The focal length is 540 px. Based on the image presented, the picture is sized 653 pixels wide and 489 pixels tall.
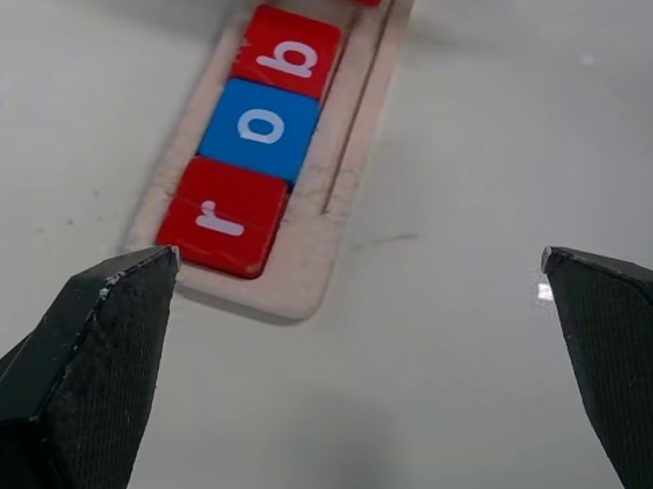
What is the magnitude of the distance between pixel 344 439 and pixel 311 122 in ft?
0.30

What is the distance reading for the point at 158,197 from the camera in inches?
6.15

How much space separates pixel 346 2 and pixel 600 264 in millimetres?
145

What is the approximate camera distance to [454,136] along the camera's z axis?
0.18 metres

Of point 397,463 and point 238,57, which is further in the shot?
point 238,57

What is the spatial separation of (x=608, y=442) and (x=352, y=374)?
72mm

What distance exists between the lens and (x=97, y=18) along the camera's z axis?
183mm

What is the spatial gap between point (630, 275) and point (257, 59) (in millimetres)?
133

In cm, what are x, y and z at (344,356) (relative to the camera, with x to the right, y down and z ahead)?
(0.5, 3.1, 14.8)

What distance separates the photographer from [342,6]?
0.631 feet

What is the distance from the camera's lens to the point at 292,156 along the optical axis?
162mm

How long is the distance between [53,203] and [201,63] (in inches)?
2.65

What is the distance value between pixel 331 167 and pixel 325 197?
0.01 m

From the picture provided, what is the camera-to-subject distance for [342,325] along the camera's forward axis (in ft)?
0.50

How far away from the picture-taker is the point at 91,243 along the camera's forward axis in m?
0.15

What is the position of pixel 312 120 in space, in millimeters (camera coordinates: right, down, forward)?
(-4, -39, 167)

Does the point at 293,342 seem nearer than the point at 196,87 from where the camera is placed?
Yes

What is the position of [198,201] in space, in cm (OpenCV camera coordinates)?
(-3.7, -1.2, 15.3)

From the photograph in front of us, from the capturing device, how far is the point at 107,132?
168 millimetres

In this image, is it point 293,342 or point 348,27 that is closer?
point 293,342

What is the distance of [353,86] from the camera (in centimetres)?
18.0
